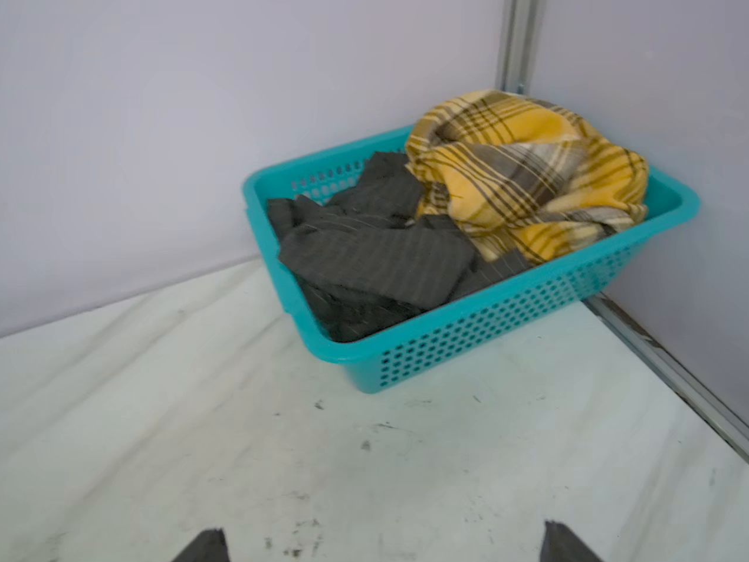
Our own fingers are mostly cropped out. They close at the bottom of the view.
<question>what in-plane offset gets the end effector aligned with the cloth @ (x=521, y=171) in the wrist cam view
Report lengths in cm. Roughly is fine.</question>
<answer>right 13 cm, up 4 cm</answer>
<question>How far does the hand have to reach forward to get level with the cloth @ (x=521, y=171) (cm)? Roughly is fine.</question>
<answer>approximately 32 cm</answer>
